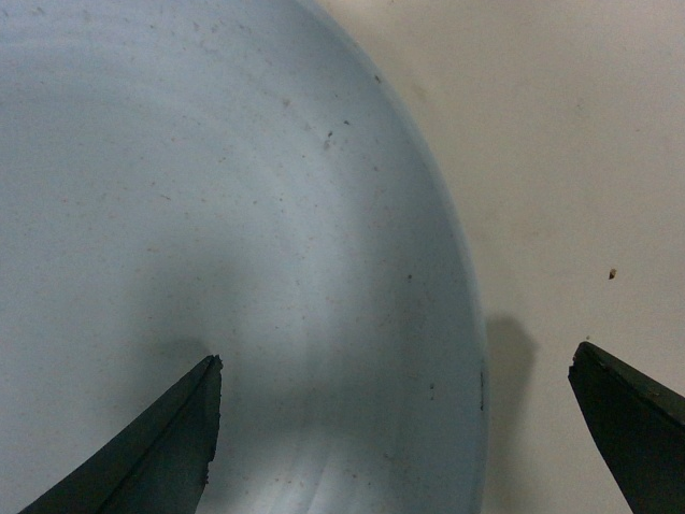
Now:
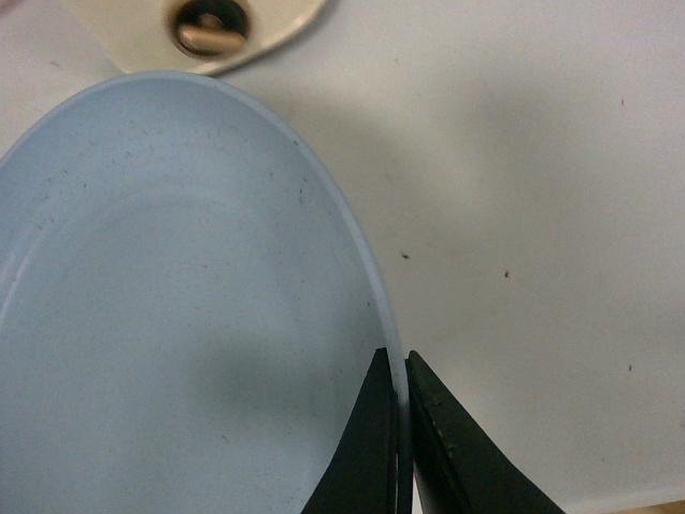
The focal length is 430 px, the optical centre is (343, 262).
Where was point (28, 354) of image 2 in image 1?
out of view
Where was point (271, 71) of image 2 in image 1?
out of view
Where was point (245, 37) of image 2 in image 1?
out of view
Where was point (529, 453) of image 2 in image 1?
out of view
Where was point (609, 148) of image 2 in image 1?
out of view
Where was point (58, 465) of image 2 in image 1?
out of view
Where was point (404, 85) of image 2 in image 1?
out of view
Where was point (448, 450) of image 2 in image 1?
on the gripper
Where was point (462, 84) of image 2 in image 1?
out of view
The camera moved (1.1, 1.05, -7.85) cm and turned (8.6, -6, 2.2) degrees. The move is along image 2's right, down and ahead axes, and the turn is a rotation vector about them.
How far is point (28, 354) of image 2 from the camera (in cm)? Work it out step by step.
Same point in image 1: out of view, so can't triangulate
Depth by eye ≈ 17.7 cm
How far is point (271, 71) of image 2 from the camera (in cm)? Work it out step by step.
Same point in image 1: out of view, so can't triangulate
Depth by eye ≈ 22.6 cm
